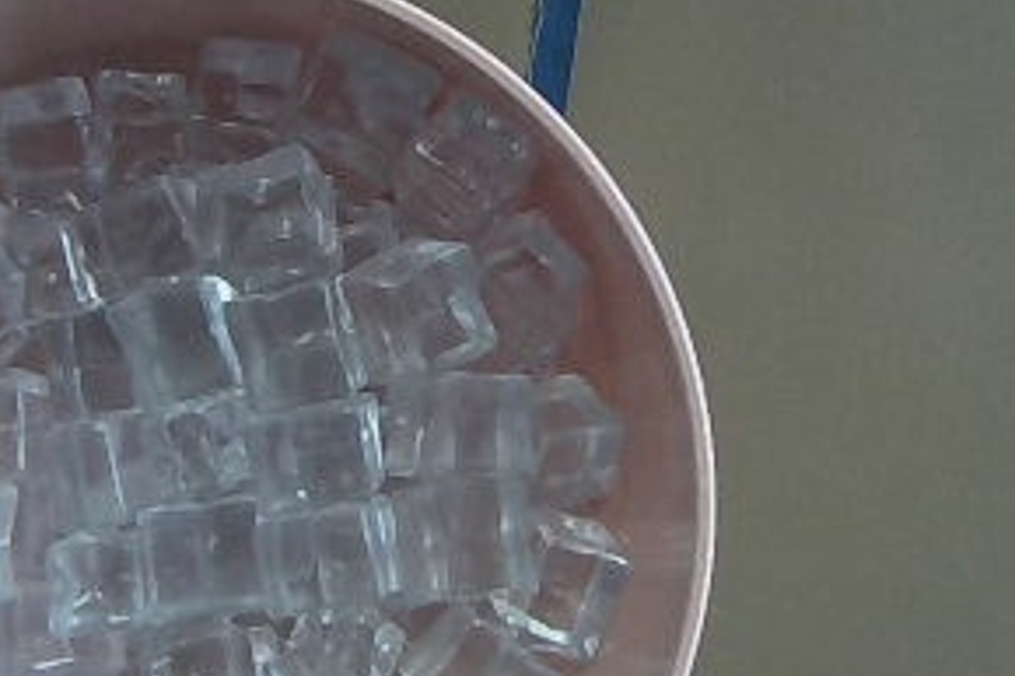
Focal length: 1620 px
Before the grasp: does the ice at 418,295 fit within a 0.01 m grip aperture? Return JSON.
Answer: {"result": false}
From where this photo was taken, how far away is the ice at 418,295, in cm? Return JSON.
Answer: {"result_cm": 33.1}
